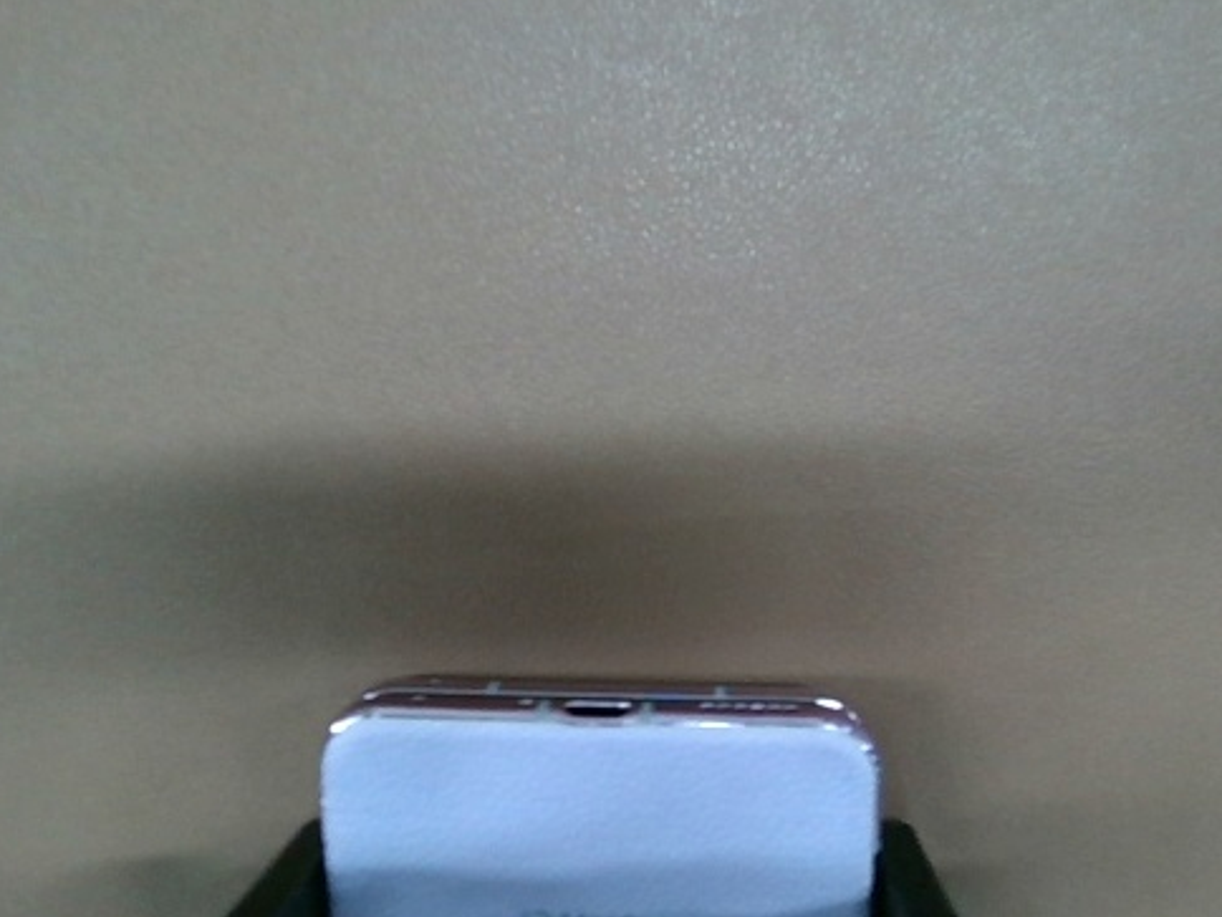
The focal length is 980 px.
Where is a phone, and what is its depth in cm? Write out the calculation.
Pixel: (594, 880)
Edges: (329, 879), (869, 879)
Size in pixels = 869 - 329 = 540 px
True size ≈ 7.3 cm
Distance from the camera = focal length · true size / size in pixels = 980 · 7.3 / 540 = 13.2 cm
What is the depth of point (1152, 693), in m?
0.136
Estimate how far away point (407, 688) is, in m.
0.133
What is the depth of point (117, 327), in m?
0.125
